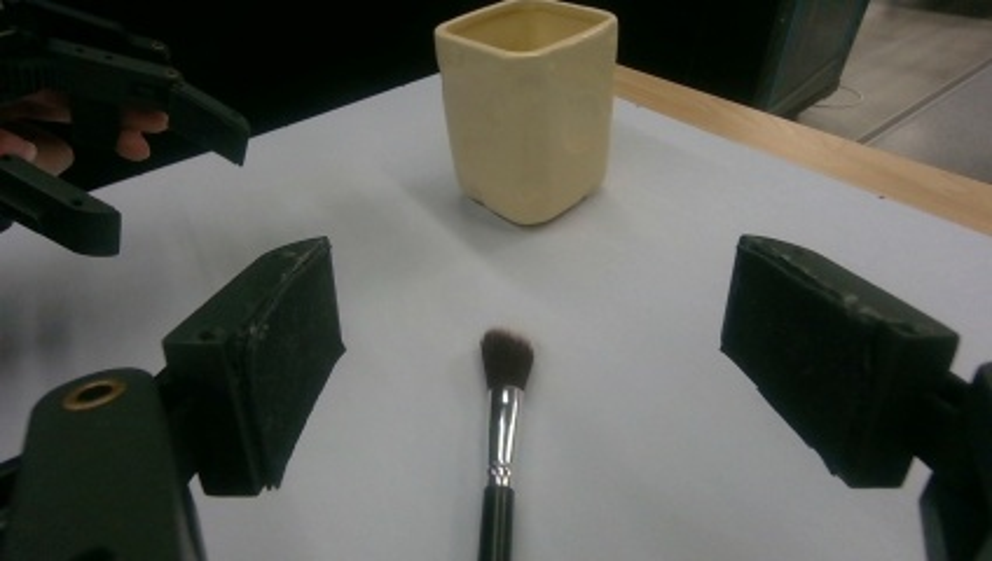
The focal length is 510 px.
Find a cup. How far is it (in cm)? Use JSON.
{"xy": [548, 104], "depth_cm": 26.7}
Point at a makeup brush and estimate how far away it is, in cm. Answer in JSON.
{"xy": [508, 354], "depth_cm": 23.6}
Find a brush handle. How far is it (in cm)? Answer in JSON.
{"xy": [497, 499], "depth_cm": 18.8}
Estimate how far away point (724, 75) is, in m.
1.39
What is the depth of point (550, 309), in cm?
27.3
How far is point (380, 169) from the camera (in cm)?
40.0
